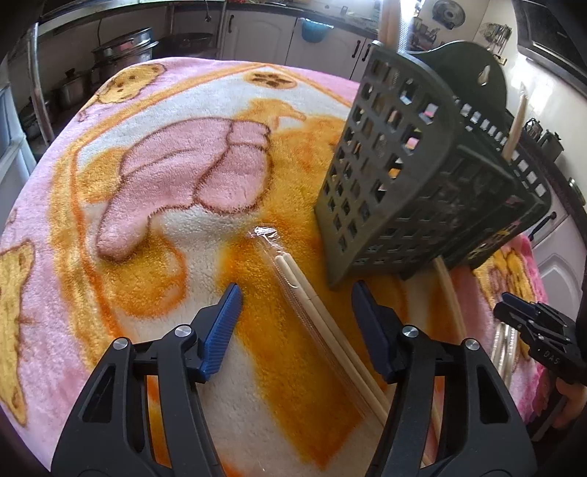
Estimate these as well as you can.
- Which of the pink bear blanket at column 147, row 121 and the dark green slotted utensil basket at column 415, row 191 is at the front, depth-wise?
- I'd say the dark green slotted utensil basket.
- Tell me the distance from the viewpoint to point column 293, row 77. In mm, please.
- 341 mm, roughly.
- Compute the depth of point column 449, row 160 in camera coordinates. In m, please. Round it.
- It's 0.06 m away.
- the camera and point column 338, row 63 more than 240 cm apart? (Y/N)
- N
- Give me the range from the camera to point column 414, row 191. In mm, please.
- Roughly 69 mm.
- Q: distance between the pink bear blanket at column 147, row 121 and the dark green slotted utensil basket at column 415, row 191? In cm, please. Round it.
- Straight line: 26 cm.
